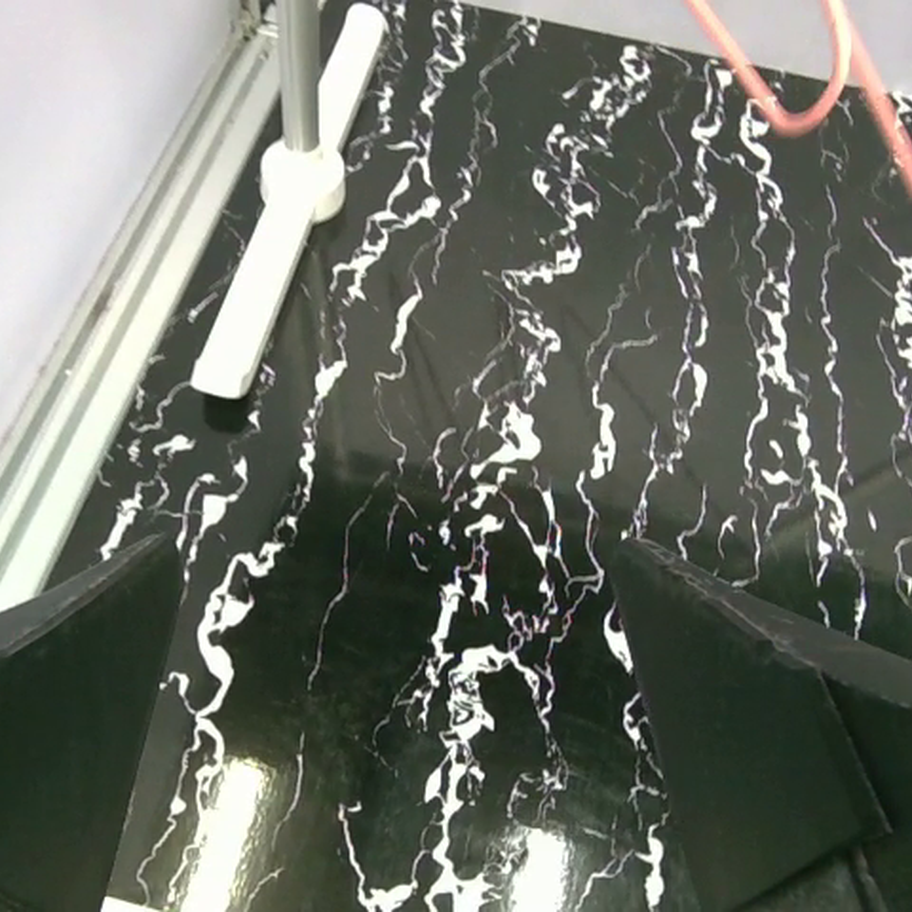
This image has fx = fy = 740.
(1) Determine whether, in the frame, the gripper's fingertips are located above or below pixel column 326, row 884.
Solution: Above.
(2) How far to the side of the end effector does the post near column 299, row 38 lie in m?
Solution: Left by 0.064m.
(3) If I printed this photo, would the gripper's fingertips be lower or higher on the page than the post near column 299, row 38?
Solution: Lower.
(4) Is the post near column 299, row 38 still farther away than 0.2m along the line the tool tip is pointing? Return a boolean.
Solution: True
